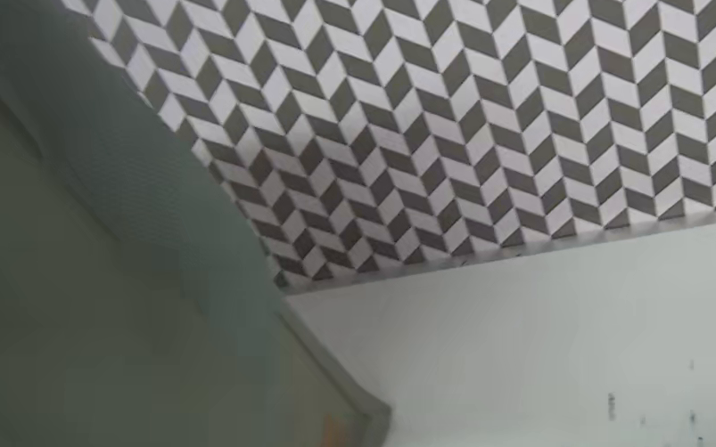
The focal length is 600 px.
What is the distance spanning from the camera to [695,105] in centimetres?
42.6

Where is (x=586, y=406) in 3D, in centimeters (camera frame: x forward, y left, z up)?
(37.3, -15.1, -11.4)

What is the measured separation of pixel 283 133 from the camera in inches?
21.87

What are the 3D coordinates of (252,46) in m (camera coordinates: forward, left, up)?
(0.516, 0.076, 0.132)

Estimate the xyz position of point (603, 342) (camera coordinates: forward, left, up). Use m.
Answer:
(0.407, -0.179, -0.082)

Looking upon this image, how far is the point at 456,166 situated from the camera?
0.52 m

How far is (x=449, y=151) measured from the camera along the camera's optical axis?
516 millimetres

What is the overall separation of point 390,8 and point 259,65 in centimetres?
12.4

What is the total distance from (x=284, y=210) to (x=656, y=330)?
14.08 inches

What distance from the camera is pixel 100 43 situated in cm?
55.7

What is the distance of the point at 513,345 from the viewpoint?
442 millimetres

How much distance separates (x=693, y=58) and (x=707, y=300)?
0.566ft

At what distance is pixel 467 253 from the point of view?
1.871ft

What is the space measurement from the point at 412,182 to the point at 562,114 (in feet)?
0.49

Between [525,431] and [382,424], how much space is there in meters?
0.10

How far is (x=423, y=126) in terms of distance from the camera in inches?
20.08

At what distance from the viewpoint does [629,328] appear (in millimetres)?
406
